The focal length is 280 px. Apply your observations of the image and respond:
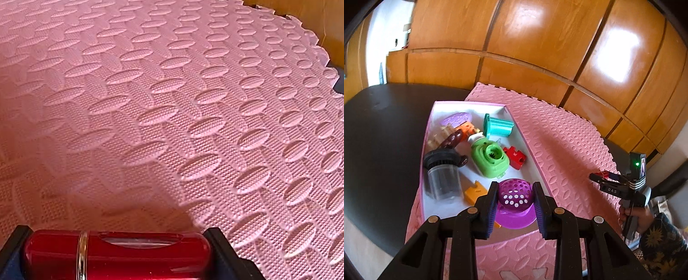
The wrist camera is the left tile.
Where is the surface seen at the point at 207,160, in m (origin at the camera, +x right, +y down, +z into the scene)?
(0.020, 0.011, 0.156)

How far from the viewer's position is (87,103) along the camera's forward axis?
170 millimetres

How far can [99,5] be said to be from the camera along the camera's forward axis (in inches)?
10.71

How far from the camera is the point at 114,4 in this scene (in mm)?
277

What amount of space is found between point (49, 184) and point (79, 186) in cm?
1.6

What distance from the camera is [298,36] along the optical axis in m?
0.30

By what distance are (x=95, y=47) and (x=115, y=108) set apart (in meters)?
0.07

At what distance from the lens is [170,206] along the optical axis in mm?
133

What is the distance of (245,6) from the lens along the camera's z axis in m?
0.33

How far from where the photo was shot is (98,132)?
0.512ft

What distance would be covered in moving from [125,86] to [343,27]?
35.5 centimetres

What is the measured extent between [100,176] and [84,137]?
0.092ft

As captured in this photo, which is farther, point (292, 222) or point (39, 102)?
point (39, 102)

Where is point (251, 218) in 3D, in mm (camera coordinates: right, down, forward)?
(42, 39, 137)

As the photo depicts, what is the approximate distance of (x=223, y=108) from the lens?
18.7cm

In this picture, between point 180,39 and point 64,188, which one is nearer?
point 64,188

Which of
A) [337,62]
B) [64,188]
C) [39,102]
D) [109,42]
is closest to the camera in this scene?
[64,188]

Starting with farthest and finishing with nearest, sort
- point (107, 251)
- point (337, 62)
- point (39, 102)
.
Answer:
point (337, 62) > point (39, 102) > point (107, 251)

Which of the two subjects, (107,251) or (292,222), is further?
(292,222)

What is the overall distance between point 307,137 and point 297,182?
0.04m

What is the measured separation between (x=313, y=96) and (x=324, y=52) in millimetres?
115

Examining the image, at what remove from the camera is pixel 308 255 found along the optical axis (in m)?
0.13

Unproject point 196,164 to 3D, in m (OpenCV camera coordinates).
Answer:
(0.014, 0.013, 0.153)
